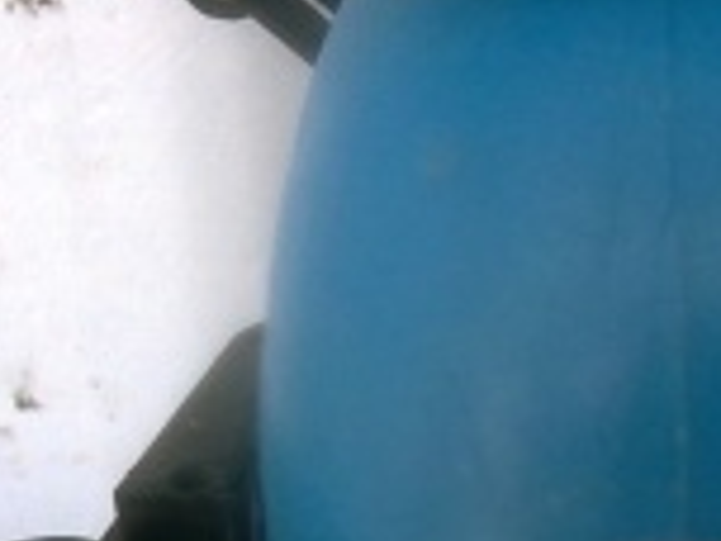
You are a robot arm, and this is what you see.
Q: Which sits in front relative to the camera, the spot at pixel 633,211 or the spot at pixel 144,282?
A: the spot at pixel 633,211
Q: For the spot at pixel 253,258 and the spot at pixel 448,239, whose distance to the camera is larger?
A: The spot at pixel 253,258 is further away.
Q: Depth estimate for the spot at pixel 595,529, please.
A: I'd say 6.6 centimeters.
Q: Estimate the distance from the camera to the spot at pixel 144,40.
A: Maybe 28.7 centimeters.
